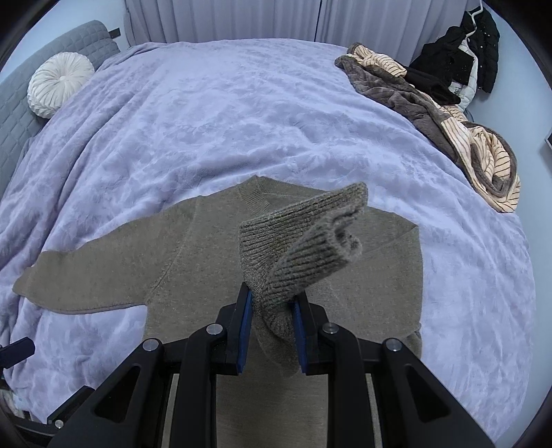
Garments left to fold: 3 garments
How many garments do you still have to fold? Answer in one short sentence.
I still have 3 garments to fold.
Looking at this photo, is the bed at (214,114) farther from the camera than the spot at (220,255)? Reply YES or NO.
YES
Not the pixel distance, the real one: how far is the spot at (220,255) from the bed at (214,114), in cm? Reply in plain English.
Best guess: 35.8 cm.
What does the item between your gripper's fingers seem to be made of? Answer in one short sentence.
It seems to be made of soft, ribbed knit fabric.
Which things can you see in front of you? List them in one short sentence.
I can see a bed with pale bedding, a spread-out garment, a white cushion, a bundle of striped and grey cloth, curtains and some hanging dark clothes.
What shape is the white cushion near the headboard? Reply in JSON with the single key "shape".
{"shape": "round"}
